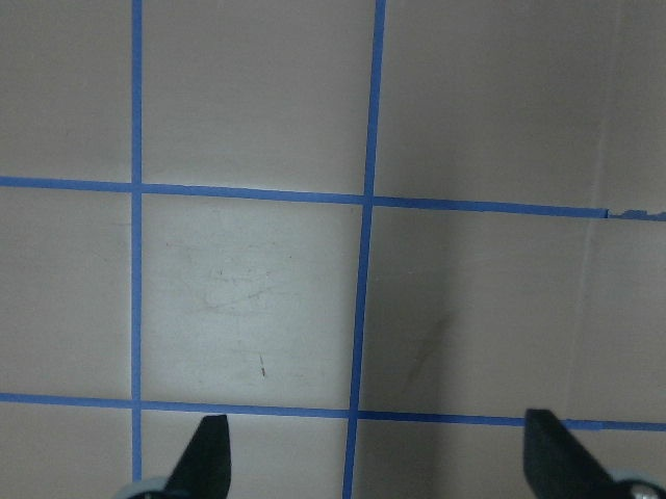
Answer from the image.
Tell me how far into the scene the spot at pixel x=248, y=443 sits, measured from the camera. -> Approximately 0.540 metres.
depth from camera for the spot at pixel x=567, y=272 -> Approximately 0.518 metres.
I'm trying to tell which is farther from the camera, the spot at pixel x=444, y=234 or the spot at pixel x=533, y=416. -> The spot at pixel x=444, y=234.
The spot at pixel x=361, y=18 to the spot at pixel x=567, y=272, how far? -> Approximately 0.340 metres.
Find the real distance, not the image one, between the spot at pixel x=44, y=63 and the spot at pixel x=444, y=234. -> Approximately 0.439 metres.
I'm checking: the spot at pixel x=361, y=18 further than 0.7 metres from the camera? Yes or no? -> No.
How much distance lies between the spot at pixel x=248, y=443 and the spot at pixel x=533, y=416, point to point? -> Approximately 0.460 metres.
